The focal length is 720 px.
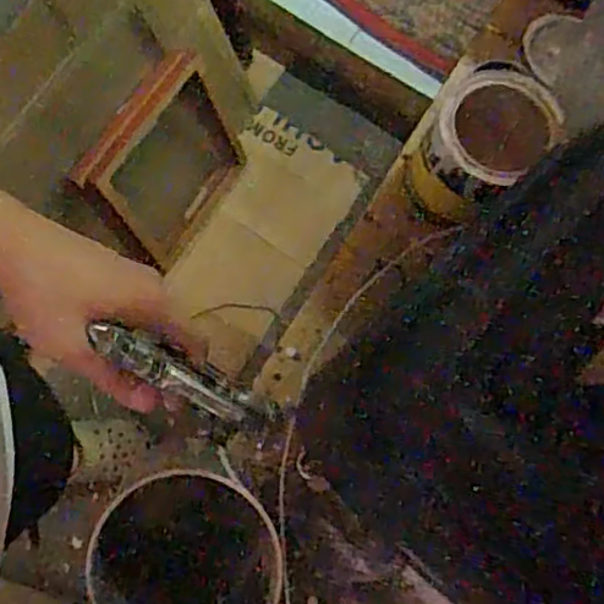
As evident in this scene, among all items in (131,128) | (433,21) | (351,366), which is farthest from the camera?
(433,21)

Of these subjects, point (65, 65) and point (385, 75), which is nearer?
point (65, 65)

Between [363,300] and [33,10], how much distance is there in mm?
631

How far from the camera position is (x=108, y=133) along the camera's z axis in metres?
1.144

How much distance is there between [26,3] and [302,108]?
0.671m

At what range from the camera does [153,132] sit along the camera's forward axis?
47.41 inches

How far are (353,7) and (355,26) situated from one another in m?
0.040

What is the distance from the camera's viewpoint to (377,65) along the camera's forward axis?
1.447m

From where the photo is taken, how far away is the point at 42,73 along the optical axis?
1001 millimetres

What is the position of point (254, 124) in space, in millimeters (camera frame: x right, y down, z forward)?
(-99, -372, 1464)

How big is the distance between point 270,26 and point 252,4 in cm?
5.8

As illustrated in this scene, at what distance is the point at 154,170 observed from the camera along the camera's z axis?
1225 mm

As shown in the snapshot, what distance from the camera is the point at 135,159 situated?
1.197 m

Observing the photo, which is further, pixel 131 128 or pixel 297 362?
pixel 131 128

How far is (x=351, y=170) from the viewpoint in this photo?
149.7cm

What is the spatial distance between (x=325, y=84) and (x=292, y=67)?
3.04 inches

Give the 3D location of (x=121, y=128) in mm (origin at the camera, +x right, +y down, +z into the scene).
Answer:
(-301, -290, 1156)

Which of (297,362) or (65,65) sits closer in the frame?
(297,362)

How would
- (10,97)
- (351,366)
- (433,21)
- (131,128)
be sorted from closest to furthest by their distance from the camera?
(351,366), (10,97), (131,128), (433,21)

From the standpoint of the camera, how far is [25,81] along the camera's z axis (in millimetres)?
992

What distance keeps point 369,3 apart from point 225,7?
1.016ft

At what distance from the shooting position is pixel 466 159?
2.014 feet

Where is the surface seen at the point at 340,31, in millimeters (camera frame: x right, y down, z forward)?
(78, -558, 1449)
